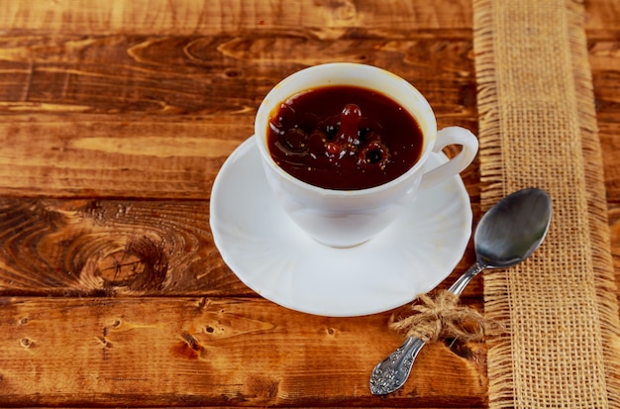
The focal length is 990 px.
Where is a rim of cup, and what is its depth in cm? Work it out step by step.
Position in the image: (348, 78)
Opposite edges: (258, 108), (433, 114)
Size in pixels = √((433 − 258)² + (114 − 108)²) = 175 px
Physical size ≈ 8.7 cm
Depth = focal length × physical size / size in pixels = 990 × 8.7 / 175 = 49.2 cm
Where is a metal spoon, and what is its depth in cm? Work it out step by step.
Position in the image: (491, 252)
Opposite edges: (372, 392), (545, 192)
Size in pixels = √((545 − 372)² + (392 − 192)²) = 264 px
Physical size ≈ 13.7 cm
Depth = focal length × physical size / size in pixels = 990 × 13.7 / 264 = 51.4 cm
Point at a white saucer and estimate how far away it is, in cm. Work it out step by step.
Position in the image: (325, 265)
Opposite edges: (212, 232), (460, 259)
Size in pixels = √((460 − 212)² + (259 − 232)²) = 249 px
Physical size ≈ 12.6 cm
Depth = focal length × physical size / size in pixels = 990 × 12.6 / 249 = 50.1 cm
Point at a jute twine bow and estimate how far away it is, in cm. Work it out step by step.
Position in the image: (443, 320)
Opposite edges: (391, 317), (496, 325)
Size in pixels = √((496 − 391)² + (325 − 317)²) = 105 px
Physical size ≈ 5.2 cm
Depth = focal length × physical size / size in pixels = 990 × 5.2 / 105 = 49.0 cm
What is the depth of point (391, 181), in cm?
45.8
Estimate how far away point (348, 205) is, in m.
0.46
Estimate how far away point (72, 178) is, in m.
0.55
